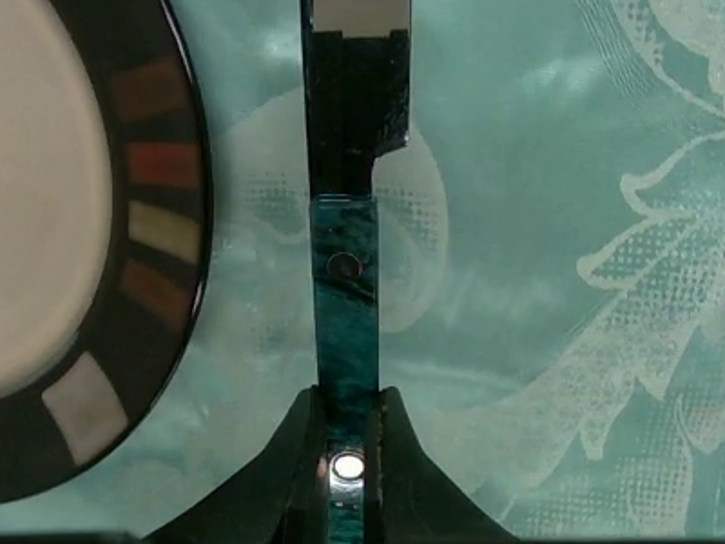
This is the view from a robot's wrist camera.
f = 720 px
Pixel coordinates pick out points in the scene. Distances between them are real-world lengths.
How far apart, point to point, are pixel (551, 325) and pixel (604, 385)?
1.0 inches
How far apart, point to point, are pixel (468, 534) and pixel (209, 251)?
5.4 inches
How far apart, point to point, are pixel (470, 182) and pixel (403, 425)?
3.9 inches
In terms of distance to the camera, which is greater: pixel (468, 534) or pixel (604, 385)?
pixel (604, 385)
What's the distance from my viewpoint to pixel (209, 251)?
7.7 inches
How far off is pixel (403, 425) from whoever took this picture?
4.6 inches
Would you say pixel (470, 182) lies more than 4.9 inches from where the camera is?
yes
